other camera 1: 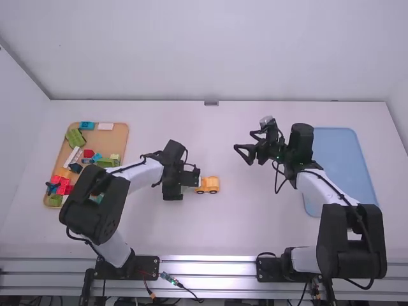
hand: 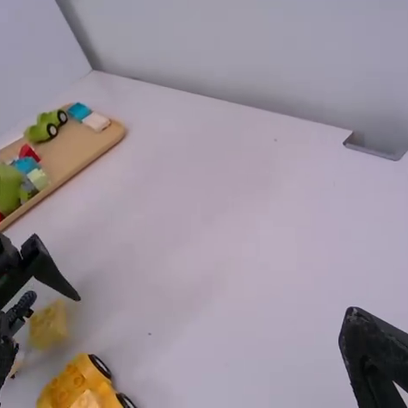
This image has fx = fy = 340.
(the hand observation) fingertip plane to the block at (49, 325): 18.5cm
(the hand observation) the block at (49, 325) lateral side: Left
